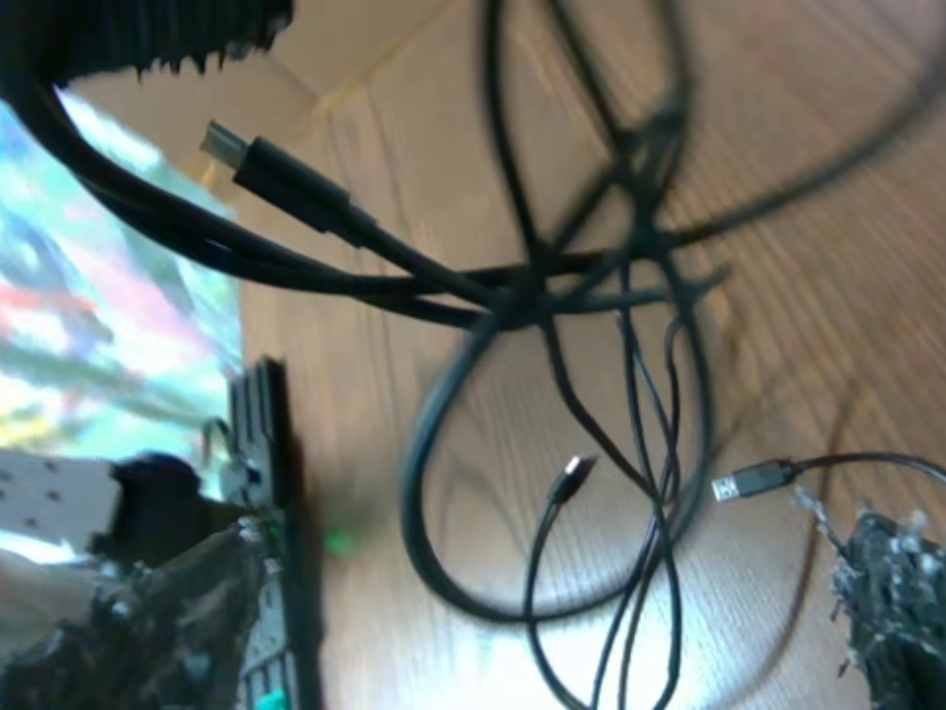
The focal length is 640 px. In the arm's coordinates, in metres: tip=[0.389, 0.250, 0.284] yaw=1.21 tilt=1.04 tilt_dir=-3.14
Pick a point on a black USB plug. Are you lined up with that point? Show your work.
Black USB plug: at (777, 472)
Going straight down, the gripper lands at: (838, 676)
Gap right in the image ≈ -0.010 m
Gap up in the image ≈ 0.103 m
Image right, in the arm's axes = (cos(yaw), sin(yaw)) = (cos(1.21), sin(1.21)) = (0.353, 0.936)
Image up, in the arm's axes = (-sin(yaw), cos(yaw)) = (-0.936, 0.353)
Move = gap right × image right + gap up × image up = -0.010 × (0.353, 0.936) + 0.103 × (-0.936, 0.353) = (-0.100, 0.027) m
New position = tip + move = (0.389, 0.250) + (-0.100, 0.027) = (0.289, 0.277) m
Length of the move = √((-0.100)² + 0.027²) = 0.104 m
Lined up (within 0.02 m)? 0.104 ≥ 0.02, so no
